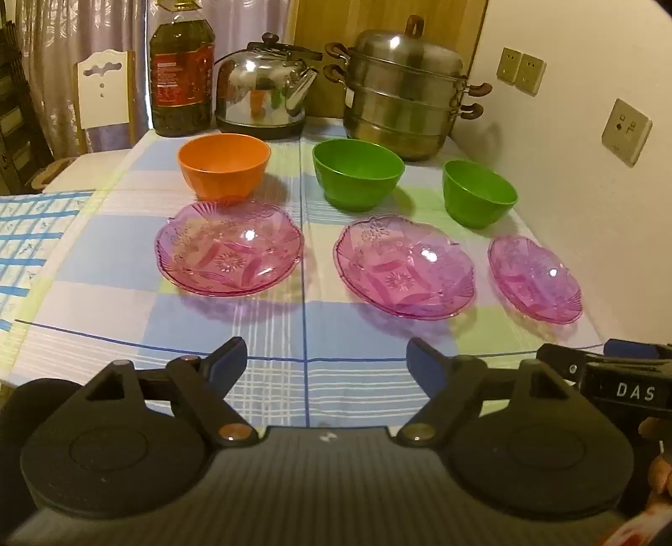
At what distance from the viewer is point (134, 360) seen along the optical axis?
269 mm

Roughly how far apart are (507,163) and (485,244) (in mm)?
296

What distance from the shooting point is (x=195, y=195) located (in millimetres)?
482

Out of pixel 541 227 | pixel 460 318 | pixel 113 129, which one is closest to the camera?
pixel 460 318

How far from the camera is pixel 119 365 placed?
0.082 metres

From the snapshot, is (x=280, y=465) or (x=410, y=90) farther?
(x=410, y=90)

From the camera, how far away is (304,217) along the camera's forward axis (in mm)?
478

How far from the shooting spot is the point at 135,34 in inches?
42.10

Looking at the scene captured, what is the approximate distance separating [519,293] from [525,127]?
408mm

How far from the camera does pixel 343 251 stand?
380 mm

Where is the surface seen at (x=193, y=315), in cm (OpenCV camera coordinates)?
(-14.9, 5.5, 32.2)

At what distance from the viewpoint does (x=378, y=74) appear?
54.9 centimetres

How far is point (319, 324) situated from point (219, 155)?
35.6 centimetres

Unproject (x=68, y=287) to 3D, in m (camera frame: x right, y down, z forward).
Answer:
(-0.342, 0.028, 0.308)

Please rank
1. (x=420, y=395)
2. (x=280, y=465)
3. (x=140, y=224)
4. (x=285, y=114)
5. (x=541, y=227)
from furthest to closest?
(x=285, y=114)
(x=541, y=227)
(x=140, y=224)
(x=420, y=395)
(x=280, y=465)

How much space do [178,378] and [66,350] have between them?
12.13 inches

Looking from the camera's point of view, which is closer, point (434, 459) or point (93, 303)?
point (434, 459)

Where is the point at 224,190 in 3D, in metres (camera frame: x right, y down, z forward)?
(-0.151, -0.110, 0.433)

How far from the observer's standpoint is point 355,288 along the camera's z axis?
33.7 centimetres

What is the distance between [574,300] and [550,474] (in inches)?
18.50

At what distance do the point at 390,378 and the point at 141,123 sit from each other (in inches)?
69.88

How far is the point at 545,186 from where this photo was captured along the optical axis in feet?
1.675

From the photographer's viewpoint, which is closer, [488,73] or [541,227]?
[541,227]
